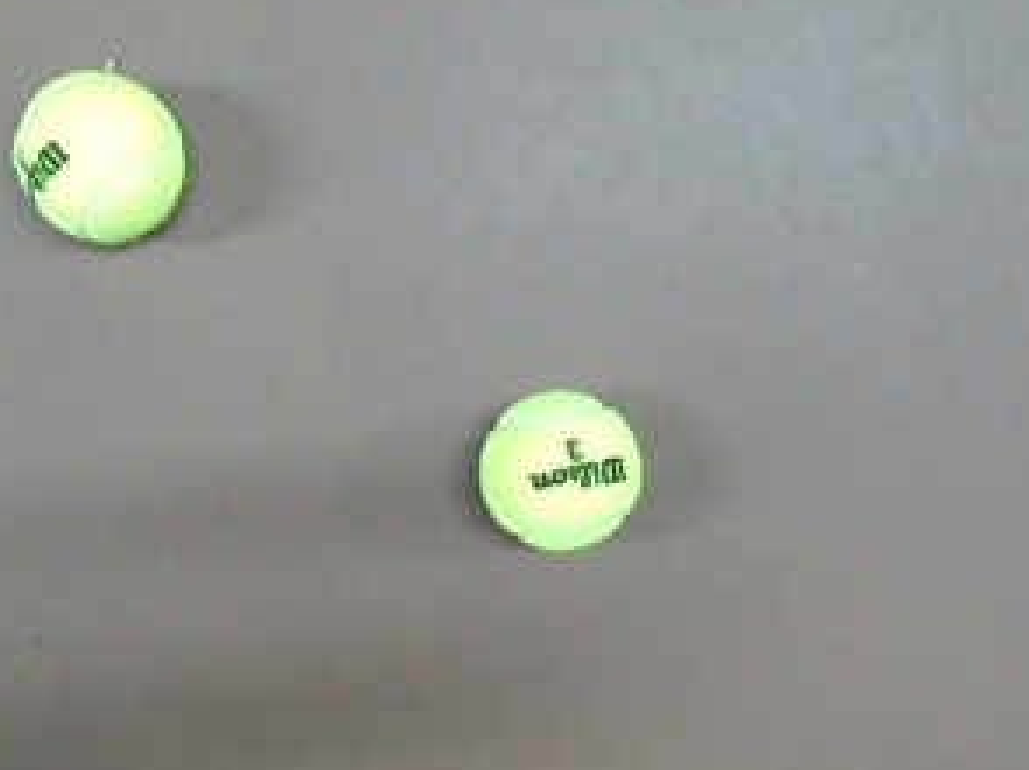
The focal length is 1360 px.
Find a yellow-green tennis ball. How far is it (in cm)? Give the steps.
Pixel: (561, 460)
Edges: (481, 470), (642, 470)
Span in the image = 642 - 481 = 161 px
Actual span: about 6.7 cm
Depth = focal length * actual span / span in the image = 1360 * 6.7 / 161 = 56.6 cm
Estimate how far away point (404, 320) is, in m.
0.602
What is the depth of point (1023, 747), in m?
0.635
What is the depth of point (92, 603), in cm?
62.7
